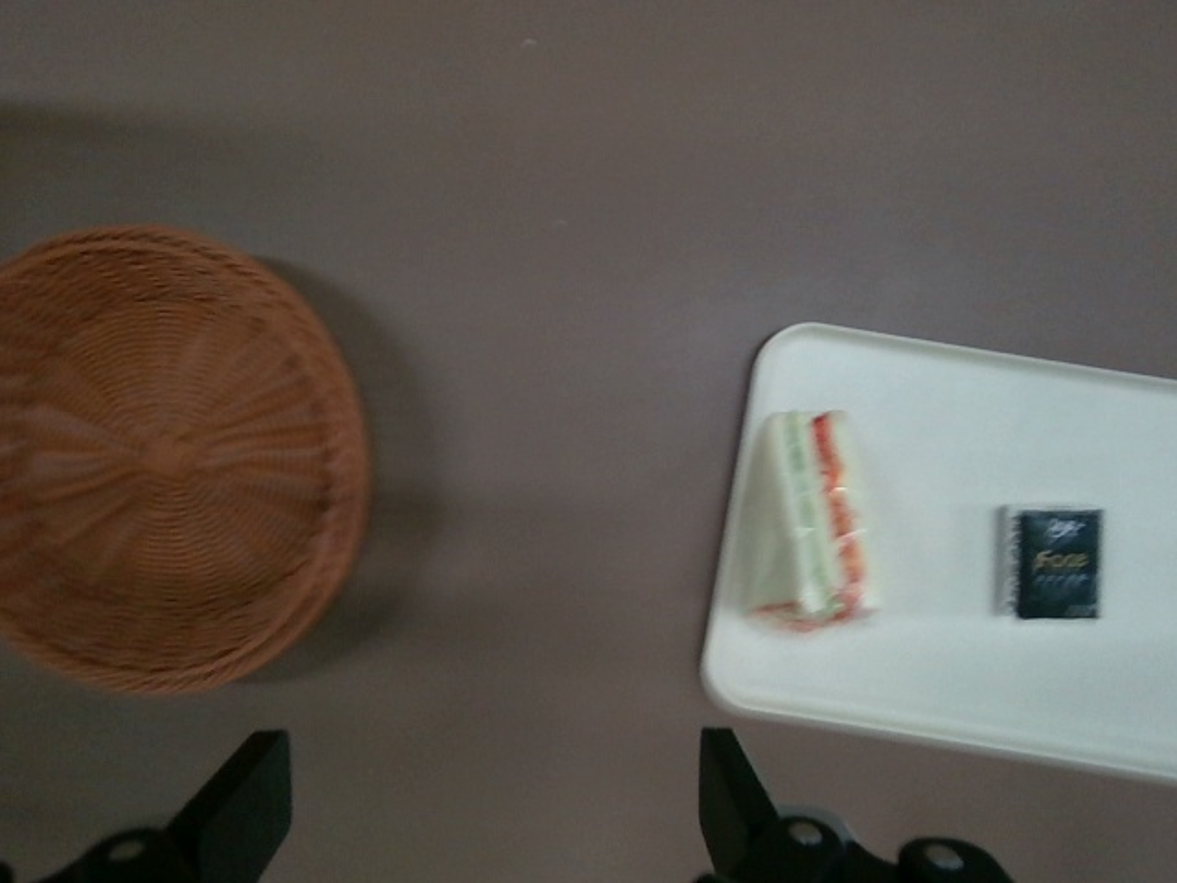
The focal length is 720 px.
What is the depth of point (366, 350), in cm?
48.4
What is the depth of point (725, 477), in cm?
48.1
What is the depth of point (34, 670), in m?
0.497
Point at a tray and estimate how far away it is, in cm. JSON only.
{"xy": [1104, 688], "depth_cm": 47.6}
